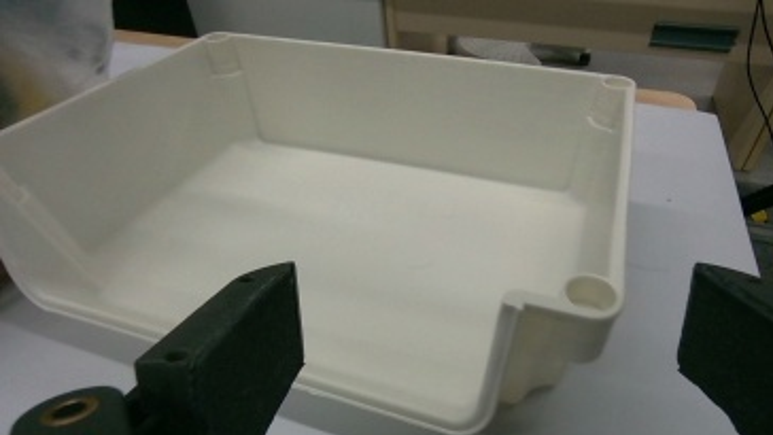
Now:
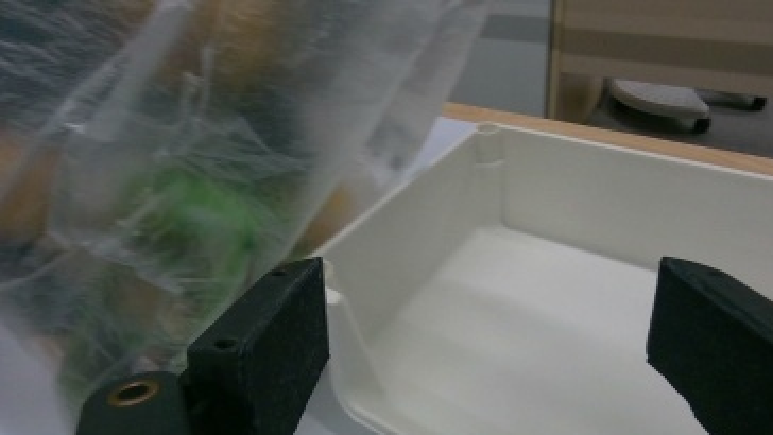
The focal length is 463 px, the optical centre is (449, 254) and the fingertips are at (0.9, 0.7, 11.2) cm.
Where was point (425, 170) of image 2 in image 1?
[136, 72]
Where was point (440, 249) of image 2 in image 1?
[181, 161]
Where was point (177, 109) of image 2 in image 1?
out of view
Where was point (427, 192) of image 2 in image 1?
[144, 96]
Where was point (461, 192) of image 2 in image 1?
[198, 102]
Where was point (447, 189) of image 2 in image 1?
[174, 97]
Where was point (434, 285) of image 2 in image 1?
[177, 196]
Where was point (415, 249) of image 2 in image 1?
[140, 156]
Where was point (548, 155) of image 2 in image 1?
[284, 61]
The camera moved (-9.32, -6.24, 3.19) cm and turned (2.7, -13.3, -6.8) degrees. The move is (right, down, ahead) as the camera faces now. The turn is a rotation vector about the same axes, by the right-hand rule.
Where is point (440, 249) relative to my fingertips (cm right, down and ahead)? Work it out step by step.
Match in image 1: (181, 161)
Lens distortion: small
Corrected for the turn = (181, 161) rotated by (-2.7, 13.3, 6.8) degrees = (321, 169)
Parallax in x = 321 − 440 = -119 px
Pixels from centre = 321 − 449 = -128 px
Depth = (focal length × move right − pixels from centre × move ahead) / parallax = (463 × (-9.32) − (-128) × 3.19) / (-119) = (-4315.16 − (-408.32)) / (-119) = -3906.84 / (-119) = 32.8 cm
Right of the camera = (x − centre x) × depth / focal length = (440 − 449) × 32.8 / 463 = -0.6 cm
Down from the camera = (y − centre y) × depth / focal length = (249 − 254) × 32.8 / 463 = -0.4 cm
From the fingertips = (right, down, depth) − fingertips = (-0.6, -0.4, 32.8) − (0.9, 0.7, 11.2) = (-1.5, -1.1, 21.6) cm
Between the fingers? no
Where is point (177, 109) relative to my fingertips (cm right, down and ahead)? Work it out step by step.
Match in image 1: out of view, so can't triangulate
Depth by eye ≈ 18.1 cm
Right of the camera = (x − centre x) × depth / focal length = (177 − 449) × 18.1 / 463 = -10.6 cm
Down from the camera = (y − centre y) × depth / focal length = (109 − 254) × 18.1 / 463 = -5.7 cm
From the fingertips = (right, down, depth) − fingertips = (-10.6, -5.7, 18.1) − (0.9, 0.7, 11.2) = (-11.5, -6.4, 6.9) cm
Between the fingers? no
